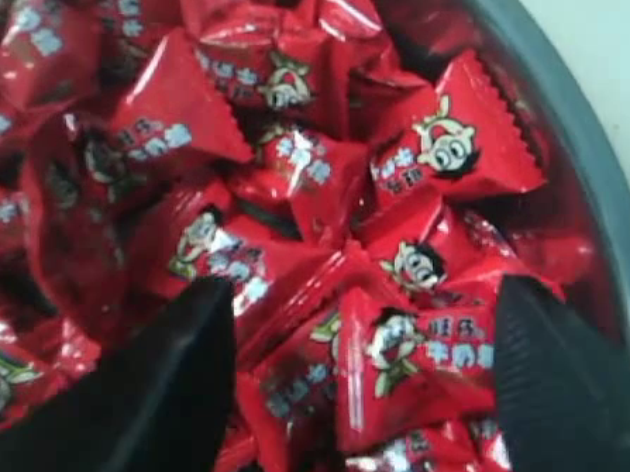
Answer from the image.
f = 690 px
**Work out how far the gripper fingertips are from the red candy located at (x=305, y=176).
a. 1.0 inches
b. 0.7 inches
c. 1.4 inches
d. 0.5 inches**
c

